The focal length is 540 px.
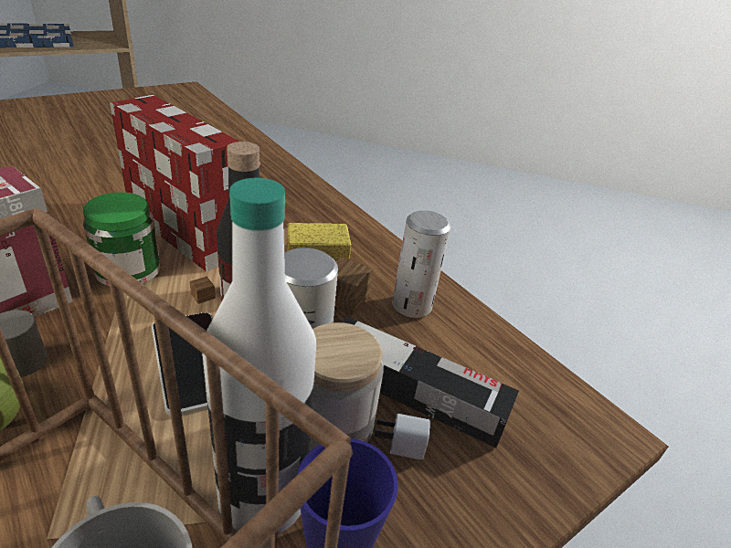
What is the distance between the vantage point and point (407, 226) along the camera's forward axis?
62.7cm

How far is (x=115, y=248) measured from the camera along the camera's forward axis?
63.5 centimetres

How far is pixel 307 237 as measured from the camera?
747 mm

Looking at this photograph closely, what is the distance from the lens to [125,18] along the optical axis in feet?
6.71

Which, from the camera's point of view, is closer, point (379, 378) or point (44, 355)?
point (379, 378)

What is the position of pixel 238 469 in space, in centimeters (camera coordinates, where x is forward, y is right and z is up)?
(38.8, -9.2, -14.2)

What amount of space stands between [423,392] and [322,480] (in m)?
0.31

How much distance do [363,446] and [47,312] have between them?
438 millimetres

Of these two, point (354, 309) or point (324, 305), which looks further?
point (354, 309)

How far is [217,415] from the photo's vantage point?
0.34m

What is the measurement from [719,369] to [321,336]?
195.2 cm

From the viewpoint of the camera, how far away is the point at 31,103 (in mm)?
1125

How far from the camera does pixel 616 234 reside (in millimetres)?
2644

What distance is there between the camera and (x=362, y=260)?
0.78 m

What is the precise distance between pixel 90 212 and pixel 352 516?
0.45 meters

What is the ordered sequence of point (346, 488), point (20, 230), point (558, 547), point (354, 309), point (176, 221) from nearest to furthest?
point (346, 488) < point (558, 547) < point (20, 230) < point (354, 309) < point (176, 221)

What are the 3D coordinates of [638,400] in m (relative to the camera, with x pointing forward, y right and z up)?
(1.748, 0.890, -0.413)
